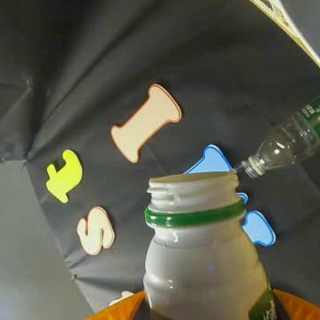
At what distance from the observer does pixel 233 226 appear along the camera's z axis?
0.340ft

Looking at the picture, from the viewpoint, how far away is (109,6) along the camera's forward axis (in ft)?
2.557

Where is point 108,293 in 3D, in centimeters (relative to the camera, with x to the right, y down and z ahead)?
(-24.2, 63.4, 113.1)

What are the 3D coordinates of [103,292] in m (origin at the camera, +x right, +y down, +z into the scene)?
(-0.271, 0.643, 1.156)

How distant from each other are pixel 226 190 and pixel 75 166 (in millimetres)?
1144

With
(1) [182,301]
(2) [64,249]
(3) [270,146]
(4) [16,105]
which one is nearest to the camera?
(1) [182,301]

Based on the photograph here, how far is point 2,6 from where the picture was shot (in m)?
0.641

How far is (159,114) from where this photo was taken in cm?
93.8

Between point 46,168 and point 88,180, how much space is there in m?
0.306

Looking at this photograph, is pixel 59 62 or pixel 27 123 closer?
pixel 59 62

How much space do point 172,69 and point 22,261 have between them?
117.1 centimetres

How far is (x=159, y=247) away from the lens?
108 millimetres

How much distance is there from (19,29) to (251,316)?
3.163 feet

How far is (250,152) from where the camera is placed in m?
0.774

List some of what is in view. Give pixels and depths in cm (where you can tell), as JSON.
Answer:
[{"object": "clear plastic bottle", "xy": [303, 133]}, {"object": "white juice bottle", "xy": [208, 300], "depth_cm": 9.4}]

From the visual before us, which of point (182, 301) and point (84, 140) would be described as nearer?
point (182, 301)

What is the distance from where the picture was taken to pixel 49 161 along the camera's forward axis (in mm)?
1311

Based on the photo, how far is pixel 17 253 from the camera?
1253 mm
